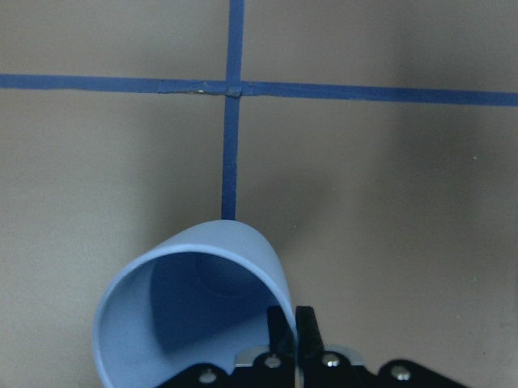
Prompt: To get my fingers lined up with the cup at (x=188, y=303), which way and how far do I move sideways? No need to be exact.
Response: Left: 6 cm

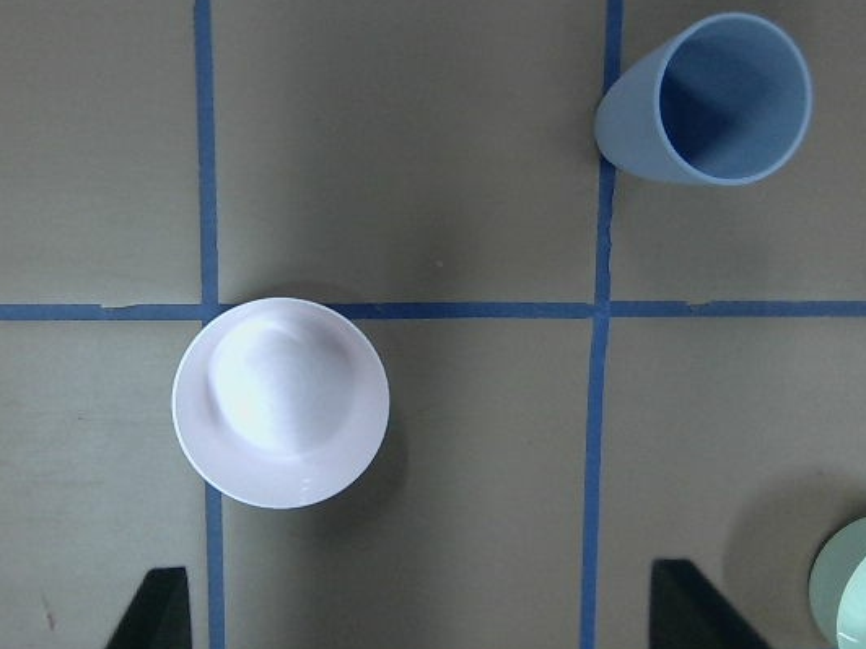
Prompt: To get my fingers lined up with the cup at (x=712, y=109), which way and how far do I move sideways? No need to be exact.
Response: Right: 18 cm

